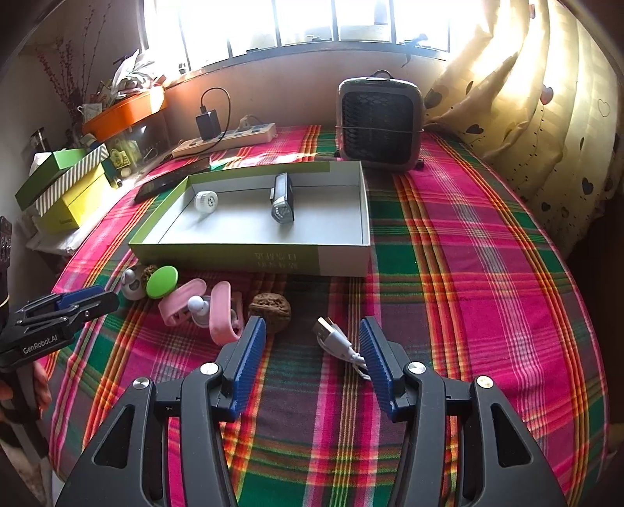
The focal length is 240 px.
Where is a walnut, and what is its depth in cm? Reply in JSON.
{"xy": [272, 307], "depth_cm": 15.6}
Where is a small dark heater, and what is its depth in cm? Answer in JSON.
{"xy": [378, 111], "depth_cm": 25.2}
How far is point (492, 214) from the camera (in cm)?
23.6
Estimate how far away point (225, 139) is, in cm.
44.9
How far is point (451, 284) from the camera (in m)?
0.176
